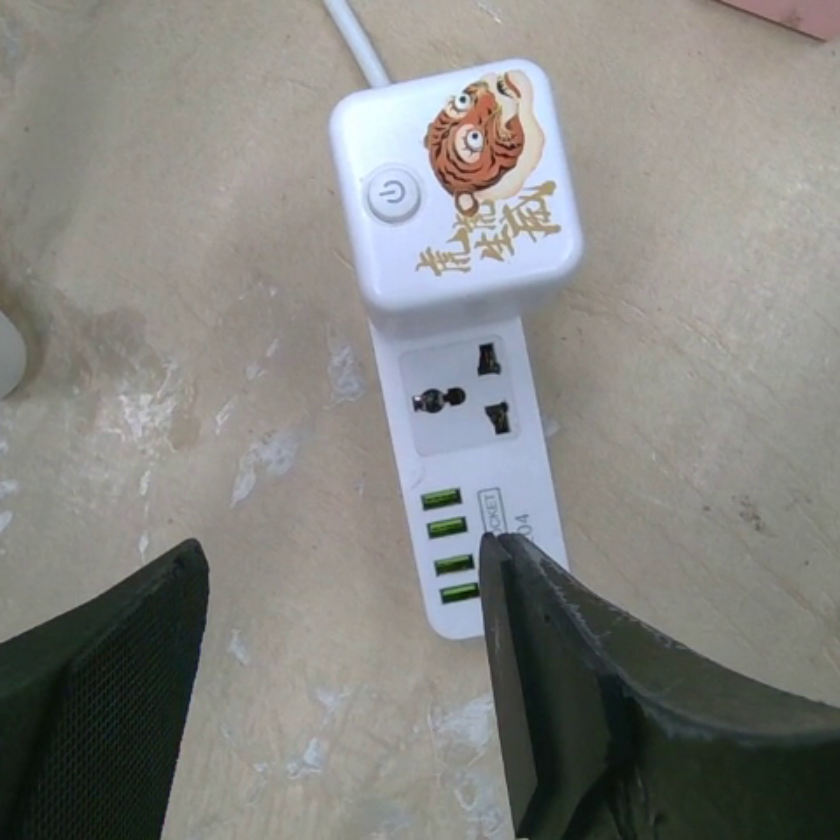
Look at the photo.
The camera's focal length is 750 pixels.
(1) Horizontally in the image, which side of the white strip at (478, 473) is the gripper on?
Solution: Left
(2) Would moving right or moving left take the gripper toward the tiger cube at (455, 184)?
Solution: Right
(3) Regarding the picture, is the tiger cube at (455, 184) down or up from the white strip at (478, 473)?
Solution: Up
